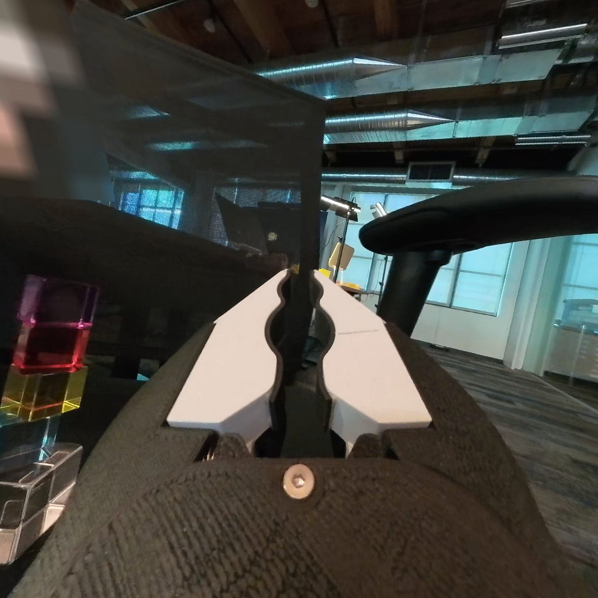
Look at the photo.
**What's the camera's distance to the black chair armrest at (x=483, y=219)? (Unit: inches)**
8.0in

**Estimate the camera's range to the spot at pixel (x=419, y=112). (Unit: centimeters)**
303.8cm

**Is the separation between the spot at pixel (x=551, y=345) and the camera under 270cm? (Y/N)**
N

